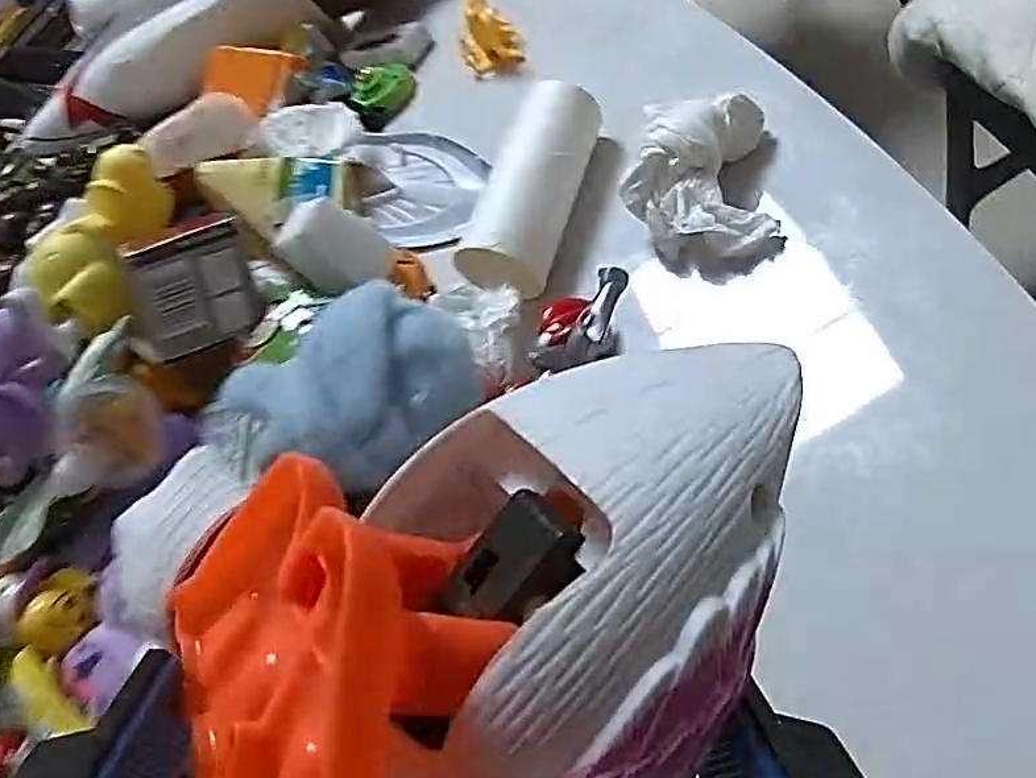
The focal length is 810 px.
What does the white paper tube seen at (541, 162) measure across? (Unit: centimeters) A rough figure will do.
about 4 centimeters
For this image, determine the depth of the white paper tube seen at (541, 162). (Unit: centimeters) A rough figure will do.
about 33 centimeters
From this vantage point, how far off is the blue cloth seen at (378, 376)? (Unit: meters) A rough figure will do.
about 0.25 meters
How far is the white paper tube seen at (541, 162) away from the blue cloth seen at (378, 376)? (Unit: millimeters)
about 144 millimeters
